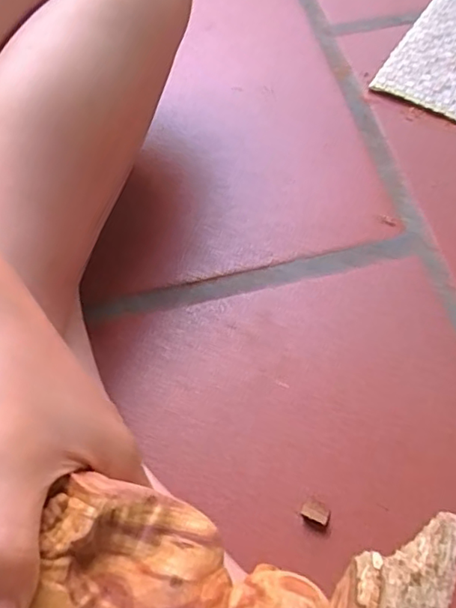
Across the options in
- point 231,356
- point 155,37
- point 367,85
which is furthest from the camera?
point 367,85

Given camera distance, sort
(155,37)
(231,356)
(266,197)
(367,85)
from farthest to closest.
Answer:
1. (367,85)
2. (266,197)
3. (231,356)
4. (155,37)

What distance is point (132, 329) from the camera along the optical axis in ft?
1.396

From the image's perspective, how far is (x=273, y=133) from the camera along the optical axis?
51.1 centimetres

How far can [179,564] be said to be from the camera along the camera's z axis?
19.9 centimetres

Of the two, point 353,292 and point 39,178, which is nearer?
point 39,178

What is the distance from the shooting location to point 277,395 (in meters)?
0.391

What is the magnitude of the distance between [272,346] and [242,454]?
80mm

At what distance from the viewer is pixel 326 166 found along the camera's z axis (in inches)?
19.41

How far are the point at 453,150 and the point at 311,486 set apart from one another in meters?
0.327

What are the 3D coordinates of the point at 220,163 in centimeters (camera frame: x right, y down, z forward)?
(-0.6, -12.2, 49.8)

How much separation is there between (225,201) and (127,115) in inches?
5.60

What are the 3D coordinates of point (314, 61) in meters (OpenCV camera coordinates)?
(0.085, -0.238, 0.561)

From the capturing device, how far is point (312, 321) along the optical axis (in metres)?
0.419

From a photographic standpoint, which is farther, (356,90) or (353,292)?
(356,90)

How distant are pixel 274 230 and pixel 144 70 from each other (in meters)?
0.162

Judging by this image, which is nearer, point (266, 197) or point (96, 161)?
point (96, 161)

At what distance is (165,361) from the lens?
0.407 meters

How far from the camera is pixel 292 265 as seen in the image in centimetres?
44.5

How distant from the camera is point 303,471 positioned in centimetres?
36.4

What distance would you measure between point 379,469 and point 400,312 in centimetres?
11.9

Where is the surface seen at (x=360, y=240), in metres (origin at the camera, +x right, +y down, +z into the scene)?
(0.107, -0.052, 0.459)

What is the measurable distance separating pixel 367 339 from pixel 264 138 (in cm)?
21.1
